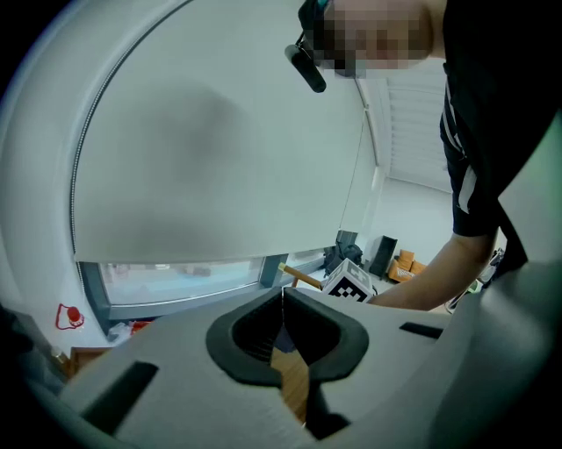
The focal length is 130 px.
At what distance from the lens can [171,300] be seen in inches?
19.13

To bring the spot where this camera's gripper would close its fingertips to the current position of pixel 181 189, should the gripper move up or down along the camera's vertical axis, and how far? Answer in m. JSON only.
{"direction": "up", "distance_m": 0.145}

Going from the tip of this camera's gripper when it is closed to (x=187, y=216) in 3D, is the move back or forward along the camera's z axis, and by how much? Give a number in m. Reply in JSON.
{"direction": "forward", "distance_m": 0.225}

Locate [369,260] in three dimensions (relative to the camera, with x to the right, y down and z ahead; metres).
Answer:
(2.455, 0.999, 3.154)

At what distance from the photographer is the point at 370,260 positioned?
123.55 inches

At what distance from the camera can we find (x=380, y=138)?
1.823m

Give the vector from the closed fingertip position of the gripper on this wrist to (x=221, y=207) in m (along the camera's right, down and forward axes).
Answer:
(-0.195, -0.106, 0.297)

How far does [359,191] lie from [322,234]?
1179mm

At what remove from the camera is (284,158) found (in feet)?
1.764

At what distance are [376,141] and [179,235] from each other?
298.8 cm

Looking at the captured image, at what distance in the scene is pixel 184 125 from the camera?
256mm

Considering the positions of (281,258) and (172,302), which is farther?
(281,258)

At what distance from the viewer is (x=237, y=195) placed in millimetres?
435

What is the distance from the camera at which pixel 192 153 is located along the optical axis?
11.68 inches

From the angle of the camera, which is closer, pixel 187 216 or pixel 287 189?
pixel 187 216

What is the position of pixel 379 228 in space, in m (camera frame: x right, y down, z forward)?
(2.745, 0.132, 3.121)

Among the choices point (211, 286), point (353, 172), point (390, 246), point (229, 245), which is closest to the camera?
point (229, 245)

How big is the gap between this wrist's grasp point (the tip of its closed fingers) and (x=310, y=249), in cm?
89.4

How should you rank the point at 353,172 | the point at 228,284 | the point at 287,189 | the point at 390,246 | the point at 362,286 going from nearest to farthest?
the point at 362,286
the point at 287,189
the point at 228,284
the point at 353,172
the point at 390,246

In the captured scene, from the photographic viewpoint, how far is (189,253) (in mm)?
362

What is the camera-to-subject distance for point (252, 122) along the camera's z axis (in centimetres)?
38.7

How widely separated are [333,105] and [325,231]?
97.1cm

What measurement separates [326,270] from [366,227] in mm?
1899

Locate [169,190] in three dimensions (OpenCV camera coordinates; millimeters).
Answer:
(-289, -86, 282)

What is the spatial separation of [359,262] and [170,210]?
8.344 ft

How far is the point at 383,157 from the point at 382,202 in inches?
51.18
